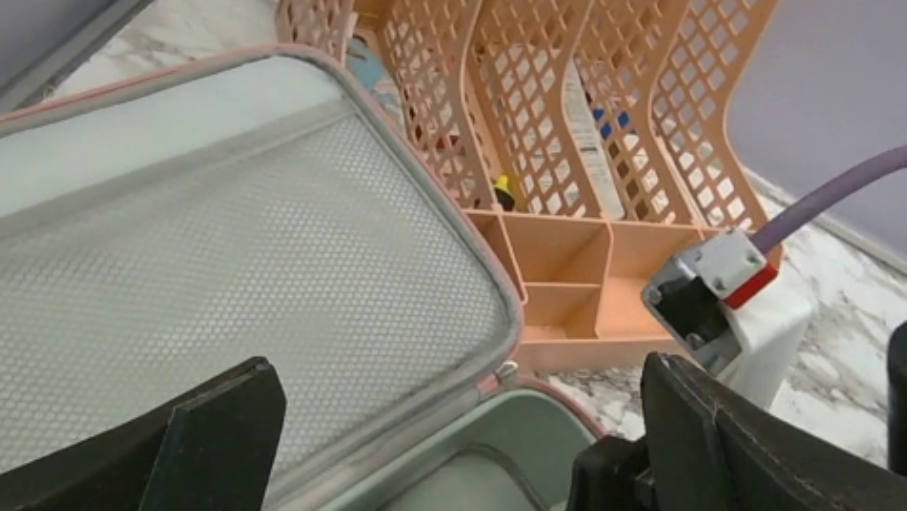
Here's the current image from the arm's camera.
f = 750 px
> The lid — how far ahead of the fingertips along the approach axis? Tell me briefly.
0.131 m.
> In which direction and by how much should the end effector translate sideways to align with the lid? Tell me briefly.
For the lid: 0.165 m left.
